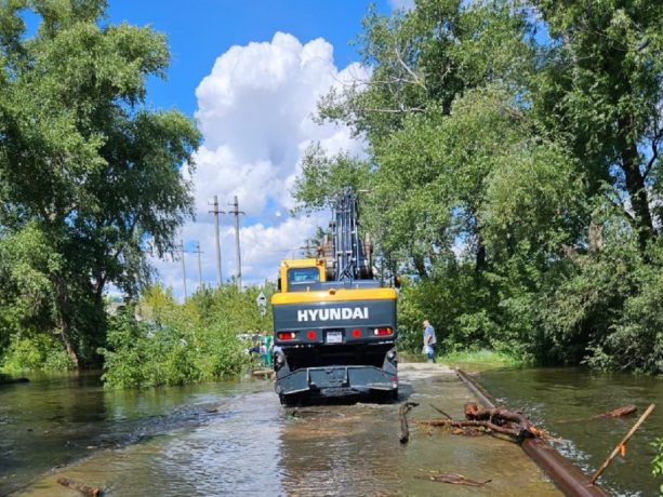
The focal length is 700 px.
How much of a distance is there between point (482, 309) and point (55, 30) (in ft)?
79.9

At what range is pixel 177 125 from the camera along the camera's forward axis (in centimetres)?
3501

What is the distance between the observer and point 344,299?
13.5 meters

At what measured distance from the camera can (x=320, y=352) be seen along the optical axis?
14.4 meters

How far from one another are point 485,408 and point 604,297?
1165 cm

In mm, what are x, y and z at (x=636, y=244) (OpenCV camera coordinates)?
(8932, -110, 20609)

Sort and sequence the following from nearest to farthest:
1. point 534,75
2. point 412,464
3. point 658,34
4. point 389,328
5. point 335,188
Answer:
point 412,464
point 389,328
point 658,34
point 534,75
point 335,188

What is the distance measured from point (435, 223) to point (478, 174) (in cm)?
266

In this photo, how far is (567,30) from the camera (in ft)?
70.7

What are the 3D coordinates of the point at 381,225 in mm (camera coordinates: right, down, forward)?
(2246, -1049, 31688)

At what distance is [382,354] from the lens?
14554mm

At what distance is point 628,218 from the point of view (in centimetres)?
2131

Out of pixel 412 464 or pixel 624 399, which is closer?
pixel 412 464

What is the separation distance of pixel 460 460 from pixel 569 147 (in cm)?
1572

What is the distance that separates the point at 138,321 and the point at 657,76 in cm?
1817

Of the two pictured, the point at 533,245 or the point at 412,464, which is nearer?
the point at 412,464

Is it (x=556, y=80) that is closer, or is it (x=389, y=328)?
(x=389, y=328)

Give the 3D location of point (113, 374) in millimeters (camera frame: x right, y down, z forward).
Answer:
(-7118, 4106, 22810)

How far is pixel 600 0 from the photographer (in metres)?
19.1

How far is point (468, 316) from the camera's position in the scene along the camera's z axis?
31.0 meters

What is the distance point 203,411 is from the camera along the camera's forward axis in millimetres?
15613

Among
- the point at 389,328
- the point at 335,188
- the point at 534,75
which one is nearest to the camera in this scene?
the point at 389,328

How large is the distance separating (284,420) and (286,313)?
201cm
